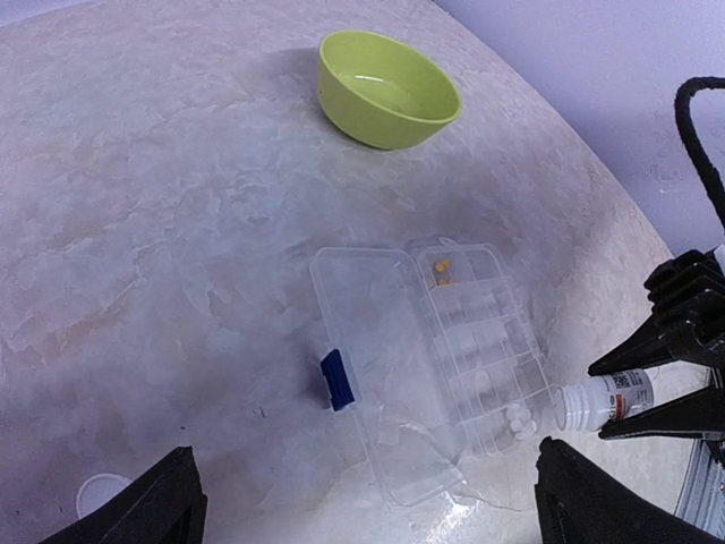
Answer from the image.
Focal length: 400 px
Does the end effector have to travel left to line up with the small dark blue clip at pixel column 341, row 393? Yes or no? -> yes
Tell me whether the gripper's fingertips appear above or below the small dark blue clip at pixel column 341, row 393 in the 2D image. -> below
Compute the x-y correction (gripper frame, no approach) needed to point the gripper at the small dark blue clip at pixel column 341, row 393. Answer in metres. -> left by 0.011 metres, then down by 0.040 metres
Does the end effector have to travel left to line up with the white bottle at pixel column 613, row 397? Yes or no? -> no
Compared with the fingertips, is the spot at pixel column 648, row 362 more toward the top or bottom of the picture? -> top
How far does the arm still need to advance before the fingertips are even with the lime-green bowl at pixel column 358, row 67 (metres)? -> 0.281 metres
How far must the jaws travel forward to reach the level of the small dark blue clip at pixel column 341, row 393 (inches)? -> 2.8 inches
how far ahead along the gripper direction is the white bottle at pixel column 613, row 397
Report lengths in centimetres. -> 7.0 centimetres
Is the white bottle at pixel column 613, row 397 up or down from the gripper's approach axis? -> down
